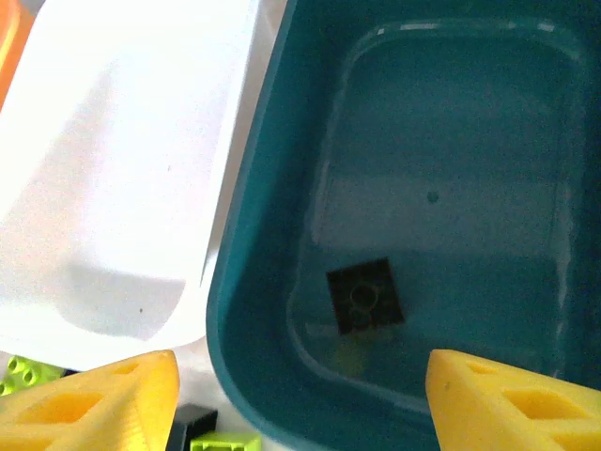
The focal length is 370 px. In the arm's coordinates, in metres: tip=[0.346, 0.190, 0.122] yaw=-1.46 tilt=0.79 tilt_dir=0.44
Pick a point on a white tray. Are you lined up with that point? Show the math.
White tray: at (123, 188)
Spot straight below the gripper: (365, 352)
Offset right in the picture ≈ -0.169 m
Offset up in the picture ≈ 0.112 m
Picture right, in the arm's axes = (cos(yaw), sin(yaw)) = (cos(-1.46), sin(-1.46)) = (0.111, -0.994)
Picture up, in the arm's axes = (-sin(yaw), cos(yaw)) = (0.994, 0.111)
Move = offset right × picture right + offset up × picture up = -0.169 × (0.111, -0.994) + 0.112 × (0.994, 0.111) = (0.093, 0.180) m
Target = tip + move = (0.346, 0.190) + (0.093, 0.180) = (0.439, 0.370) m
Distance to move = √(0.093² + 0.180²) = 0.203 m
Lined up (within 0.02 m)? 0.203 ≥ 0.02, so no
